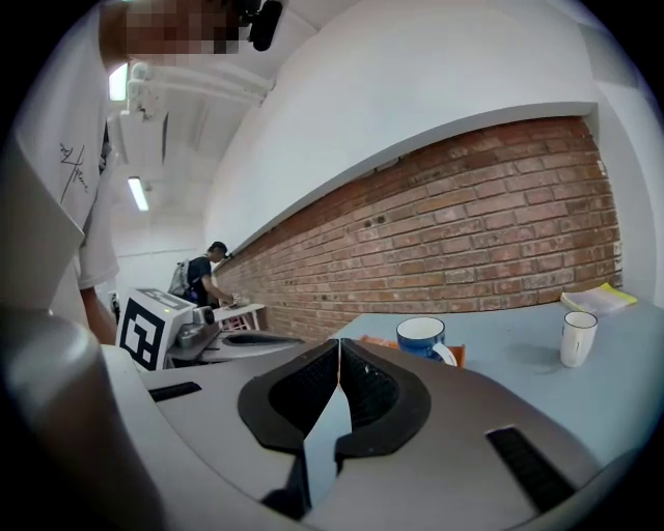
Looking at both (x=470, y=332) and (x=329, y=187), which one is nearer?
(x=470, y=332)

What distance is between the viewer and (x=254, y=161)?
3.689 feet

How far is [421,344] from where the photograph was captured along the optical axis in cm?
18.9

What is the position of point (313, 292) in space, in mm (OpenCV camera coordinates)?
(-167, 184, 1023)

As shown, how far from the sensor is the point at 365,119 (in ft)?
1.646

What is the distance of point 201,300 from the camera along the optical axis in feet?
4.215

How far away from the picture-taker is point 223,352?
0.367 feet

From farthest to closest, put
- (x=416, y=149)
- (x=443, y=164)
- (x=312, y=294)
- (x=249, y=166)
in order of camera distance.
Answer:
1. (x=249, y=166)
2. (x=312, y=294)
3. (x=416, y=149)
4. (x=443, y=164)

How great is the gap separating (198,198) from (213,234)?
1.120m

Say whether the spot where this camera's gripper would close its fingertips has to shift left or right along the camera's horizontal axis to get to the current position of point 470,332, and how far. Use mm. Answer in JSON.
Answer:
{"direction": "right", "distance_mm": 408}

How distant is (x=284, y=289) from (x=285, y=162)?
94.5 centimetres

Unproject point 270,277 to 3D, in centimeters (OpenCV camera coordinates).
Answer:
(-64.1, 11.4, 139.3)

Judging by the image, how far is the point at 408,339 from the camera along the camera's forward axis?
0.203 m

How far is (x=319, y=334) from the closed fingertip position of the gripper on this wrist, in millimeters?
1050

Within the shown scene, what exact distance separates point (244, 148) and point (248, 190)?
562mm

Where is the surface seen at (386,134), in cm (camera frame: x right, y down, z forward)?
(17.4, -48.3, 46.7)

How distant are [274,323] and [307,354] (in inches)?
64.30

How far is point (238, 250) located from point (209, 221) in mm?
1992

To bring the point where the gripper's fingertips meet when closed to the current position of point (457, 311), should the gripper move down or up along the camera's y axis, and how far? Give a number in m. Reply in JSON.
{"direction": "down", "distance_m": 0.128}

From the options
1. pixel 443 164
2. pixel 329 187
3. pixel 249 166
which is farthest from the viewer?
pixel 249 166

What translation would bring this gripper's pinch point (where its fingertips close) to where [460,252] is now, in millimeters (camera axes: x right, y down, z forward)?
(453, -100, 389)

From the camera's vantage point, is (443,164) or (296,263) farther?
(296,263)

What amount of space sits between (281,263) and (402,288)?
94.0cm

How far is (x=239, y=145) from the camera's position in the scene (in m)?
1.373

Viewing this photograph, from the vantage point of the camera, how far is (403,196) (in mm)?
599

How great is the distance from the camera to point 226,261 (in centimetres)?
242.8
